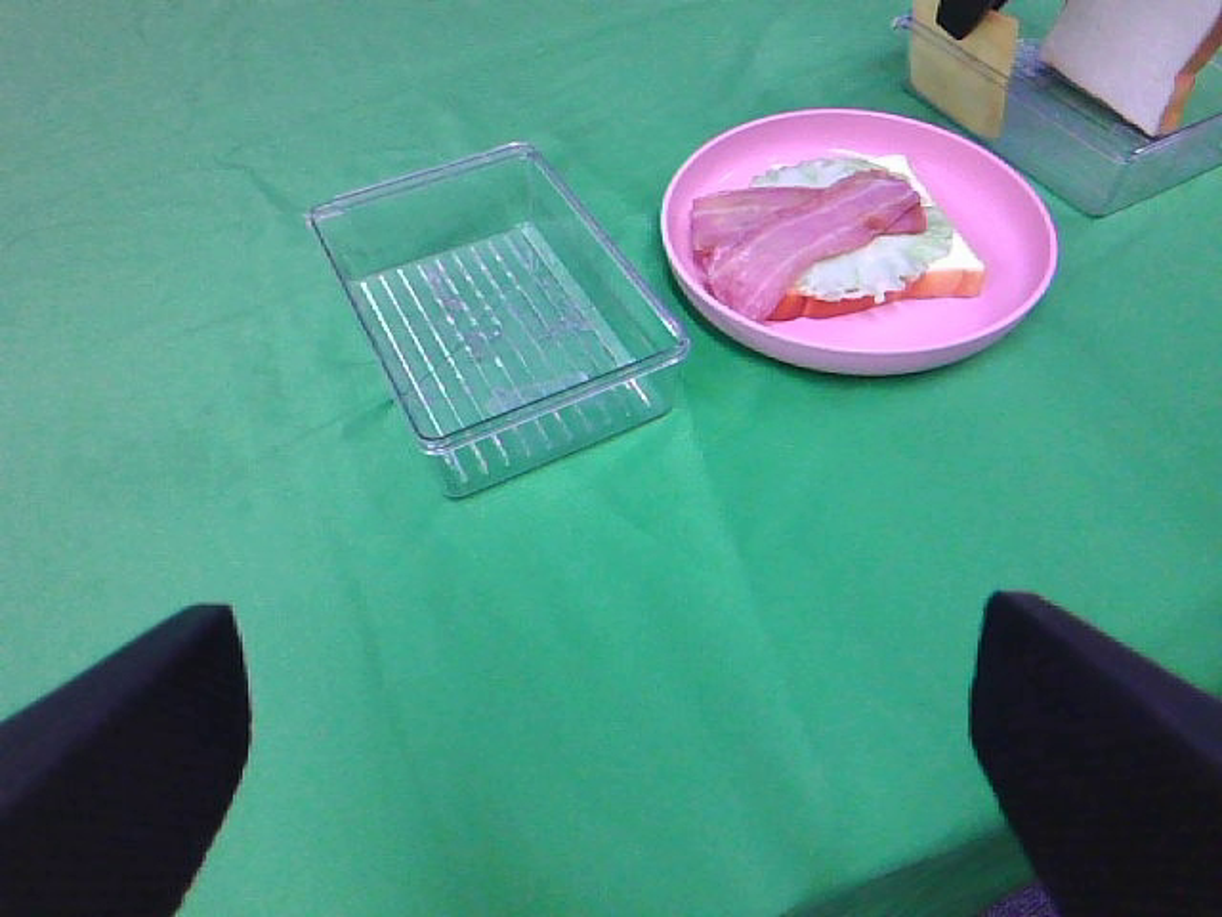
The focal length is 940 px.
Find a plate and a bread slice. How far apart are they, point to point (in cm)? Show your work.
Plate: pixel (909, 335), depth ~ 49.5 cm
Bread slice: pixel (1135, 52), depth ~ 60.3 cm
Difference across the image ~ 25.8 cm
Depth difference = 60.3 - 49.5 = 10.8 cm
Distance = sqrt(difference across the image**2 + depth difference**2) = sqrt(25.8**2 + 10.8**2) = 28.0 cm
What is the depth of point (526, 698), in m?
0.376
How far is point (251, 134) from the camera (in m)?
0.644
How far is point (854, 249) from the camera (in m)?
0.506
